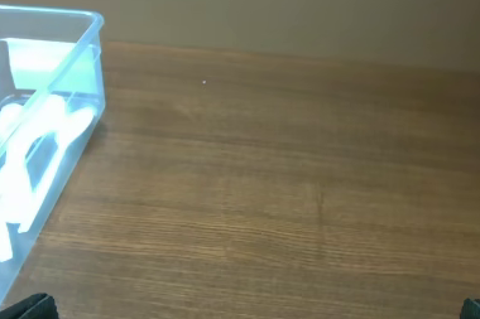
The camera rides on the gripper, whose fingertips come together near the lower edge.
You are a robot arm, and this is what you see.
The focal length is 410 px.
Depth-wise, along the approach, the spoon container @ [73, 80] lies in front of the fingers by 26.9cm.
